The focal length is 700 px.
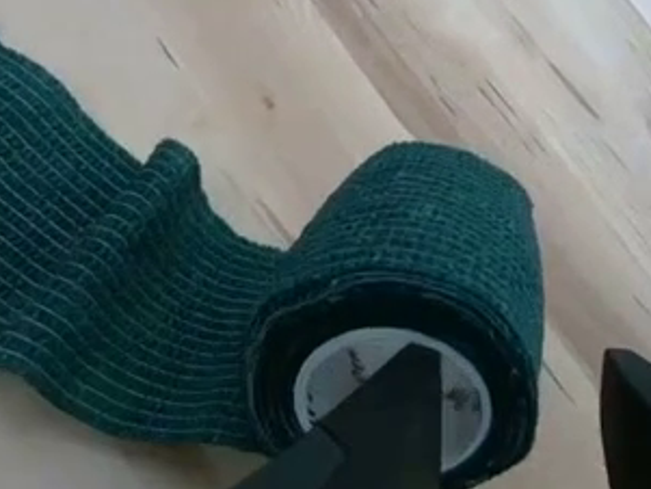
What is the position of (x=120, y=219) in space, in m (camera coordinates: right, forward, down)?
(-0.037, 0.138, -0.005)

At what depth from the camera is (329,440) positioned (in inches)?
2.82

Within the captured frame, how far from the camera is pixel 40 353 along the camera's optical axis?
12.6 cm

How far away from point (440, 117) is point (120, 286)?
3.88 inches

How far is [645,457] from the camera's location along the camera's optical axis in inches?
3.07

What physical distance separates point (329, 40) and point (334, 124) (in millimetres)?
28

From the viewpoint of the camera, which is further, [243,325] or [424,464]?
[243,325]

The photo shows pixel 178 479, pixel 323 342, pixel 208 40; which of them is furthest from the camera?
pixel 208 40

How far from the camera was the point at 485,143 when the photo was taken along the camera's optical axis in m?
0.193

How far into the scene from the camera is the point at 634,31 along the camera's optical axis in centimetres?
24.5

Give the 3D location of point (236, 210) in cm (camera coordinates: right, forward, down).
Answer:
(-1.8, 15.9, -0.7)

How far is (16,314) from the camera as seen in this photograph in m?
0.132

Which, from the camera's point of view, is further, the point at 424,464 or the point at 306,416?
the point at 306,416

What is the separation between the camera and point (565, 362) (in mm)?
169

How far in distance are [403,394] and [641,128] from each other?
17.9cm

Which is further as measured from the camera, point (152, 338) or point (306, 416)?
point (152, 338)

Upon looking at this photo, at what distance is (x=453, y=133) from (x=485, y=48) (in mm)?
39

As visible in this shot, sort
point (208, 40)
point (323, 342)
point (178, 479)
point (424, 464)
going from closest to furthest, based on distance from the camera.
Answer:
point (424, 464) → point (323, 342) → point (178, 479) → point (208, 40)

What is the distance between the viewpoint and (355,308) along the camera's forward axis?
99 mm

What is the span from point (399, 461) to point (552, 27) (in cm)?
20.1

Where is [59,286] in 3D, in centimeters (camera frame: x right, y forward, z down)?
(-4.5, 13.3, 0.7)

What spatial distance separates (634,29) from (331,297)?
0.677 feet

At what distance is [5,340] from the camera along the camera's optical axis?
12.9 cm
